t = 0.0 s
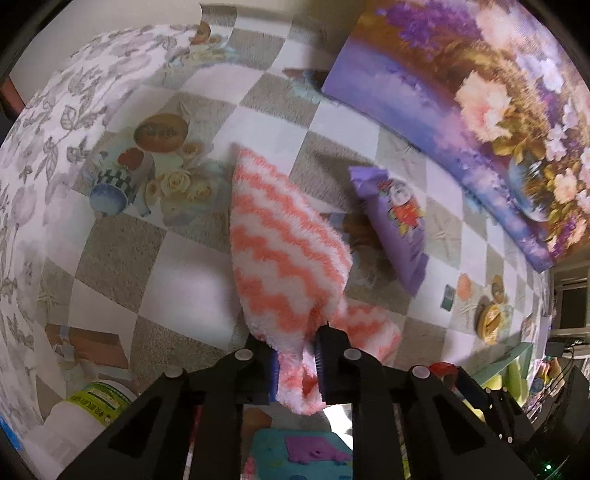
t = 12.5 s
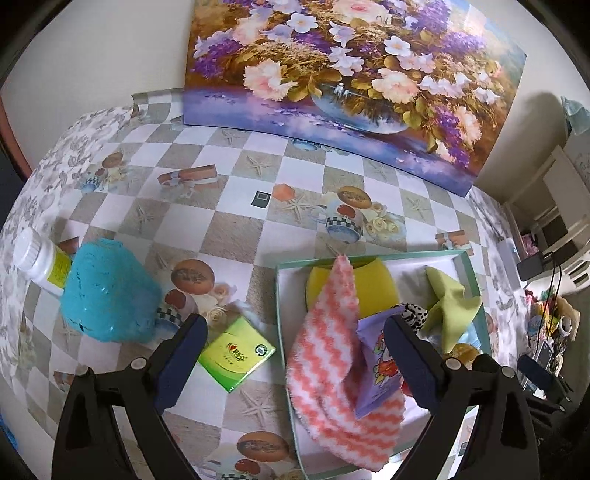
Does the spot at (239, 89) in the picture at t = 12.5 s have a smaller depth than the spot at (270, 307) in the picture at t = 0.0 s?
Nope.
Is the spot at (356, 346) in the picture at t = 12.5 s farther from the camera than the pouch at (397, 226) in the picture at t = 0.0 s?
Yep.
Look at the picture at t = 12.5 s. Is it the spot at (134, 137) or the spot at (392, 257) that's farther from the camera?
spot at (134, 137)
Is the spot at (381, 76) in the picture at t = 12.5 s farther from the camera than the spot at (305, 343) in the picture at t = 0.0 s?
Yep.
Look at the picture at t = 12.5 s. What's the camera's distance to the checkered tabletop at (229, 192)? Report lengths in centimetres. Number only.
28.7
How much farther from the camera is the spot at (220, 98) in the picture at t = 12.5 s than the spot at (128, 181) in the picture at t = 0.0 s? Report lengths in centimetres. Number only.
17.1
